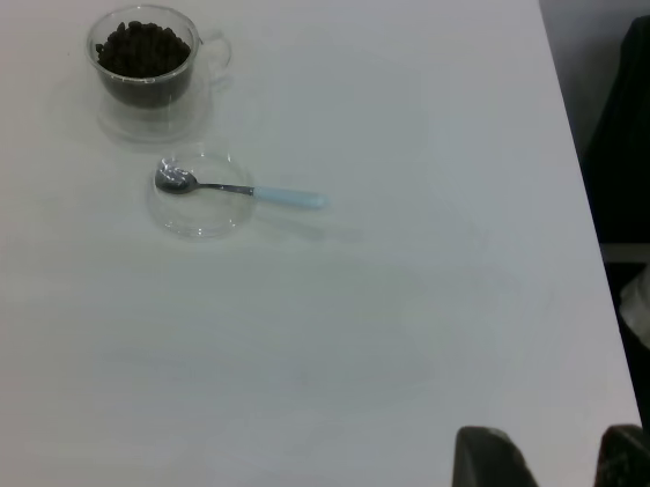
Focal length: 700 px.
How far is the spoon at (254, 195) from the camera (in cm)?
55.8
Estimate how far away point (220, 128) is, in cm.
59.9
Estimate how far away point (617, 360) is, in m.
0.506
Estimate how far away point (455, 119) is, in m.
0.616
